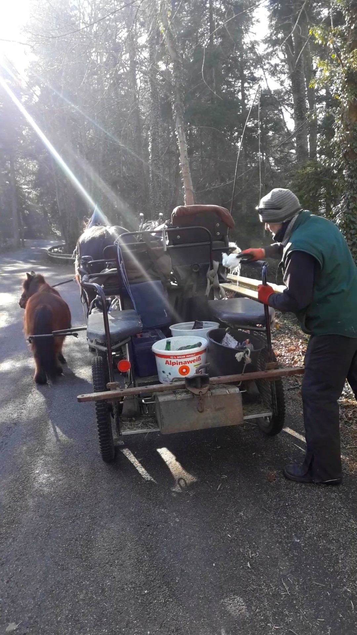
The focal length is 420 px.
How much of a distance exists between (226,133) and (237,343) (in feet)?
60.4

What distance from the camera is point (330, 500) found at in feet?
10.1

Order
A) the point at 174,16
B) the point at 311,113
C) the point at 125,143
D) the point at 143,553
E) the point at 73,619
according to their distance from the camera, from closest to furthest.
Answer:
the point at 73,619
the point at 143,553
the point at 174,16
the point at 311,113
the point at 125,143

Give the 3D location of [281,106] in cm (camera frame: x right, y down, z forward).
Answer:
(444, -911, 1833)

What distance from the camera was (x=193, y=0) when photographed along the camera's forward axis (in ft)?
55.6

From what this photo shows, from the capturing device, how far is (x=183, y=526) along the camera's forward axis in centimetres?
296

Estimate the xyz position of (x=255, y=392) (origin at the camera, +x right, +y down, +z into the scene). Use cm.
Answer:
(71, 69, 392)

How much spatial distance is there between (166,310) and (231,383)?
122 centimetres

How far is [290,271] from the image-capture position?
3.01 metres

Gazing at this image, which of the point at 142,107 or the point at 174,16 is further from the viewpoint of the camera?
the point at 142,107

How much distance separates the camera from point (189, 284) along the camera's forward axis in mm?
4906

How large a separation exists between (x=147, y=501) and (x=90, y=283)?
6.37 ft

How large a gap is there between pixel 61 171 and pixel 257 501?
108 feet

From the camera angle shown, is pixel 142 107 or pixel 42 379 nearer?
pixel 42 379

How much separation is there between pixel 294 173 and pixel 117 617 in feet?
47.4

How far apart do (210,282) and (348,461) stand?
2235mm

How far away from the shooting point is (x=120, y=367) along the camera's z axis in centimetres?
354

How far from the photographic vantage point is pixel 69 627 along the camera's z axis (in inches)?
88.4

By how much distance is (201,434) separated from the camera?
14.4ft

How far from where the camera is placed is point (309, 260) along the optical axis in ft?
9.75

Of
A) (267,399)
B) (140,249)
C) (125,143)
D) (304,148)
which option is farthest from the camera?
(125,143)

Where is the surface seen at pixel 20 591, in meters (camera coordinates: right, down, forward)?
(-0.95, 1.64, 2.54)

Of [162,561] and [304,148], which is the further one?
[304,148]
